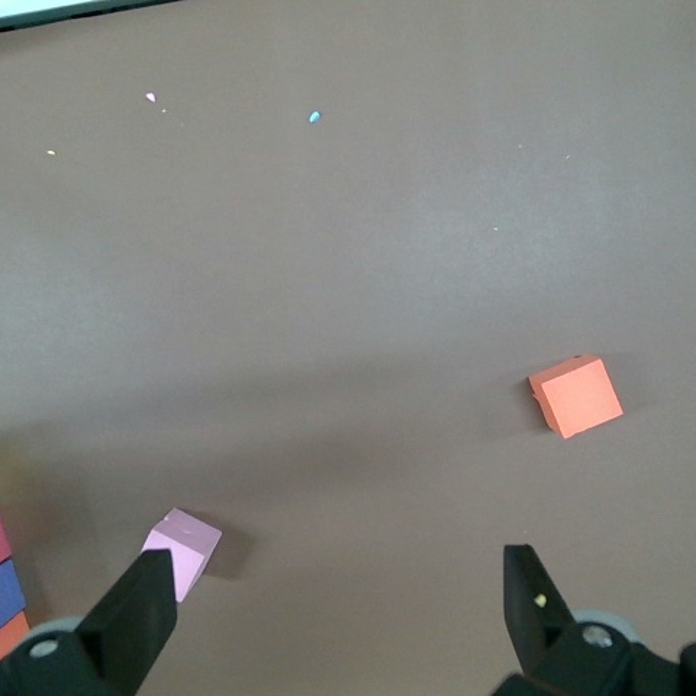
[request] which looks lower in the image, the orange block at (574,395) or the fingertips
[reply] the fingertips
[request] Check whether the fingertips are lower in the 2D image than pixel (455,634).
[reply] no
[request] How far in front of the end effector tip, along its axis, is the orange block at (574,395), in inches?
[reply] about 14.5 inches
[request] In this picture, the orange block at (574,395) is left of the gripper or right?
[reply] right
